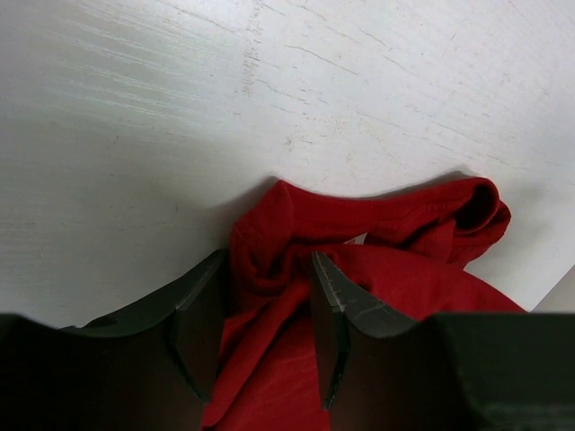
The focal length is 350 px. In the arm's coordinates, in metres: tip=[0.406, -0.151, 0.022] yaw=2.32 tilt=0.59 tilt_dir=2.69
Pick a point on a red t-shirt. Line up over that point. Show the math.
Red t-shirt: at (395, 220)
Where the gripper would land: (268, 258)
Gap right in the picture ≈ 0.083 m
Gap up in the picture ≈ -0.017 m (as if seen from straight overhead; perspective puts the point's pixel above the landing spot)
Picture right, in the arm's axes = (cos(yaw), sin(yaw)) = (cos(2.32), sin(2.32)) = (-0.681, 0.732)
Picture up, in the arm's axes = (-sin(yaw), cos(yaw)) = (-0.732, -0.681)
Move = gap right * picture right + gap up * picture up = 0.083 * (-0.681, 0.732) + (-0.017) * (-0.732, -0.681) = (-0.044, 0.072) m
Target = tip + move = (0.406, -0.151) + (-0.044, 0.072) = (0.362, -0.079) m
Distance to move = sqrt((-0.044)^2 + 0.072^2) = 0.084 m
Already lined up (within 0.02 m)? 0.084 >= 0.02, so no
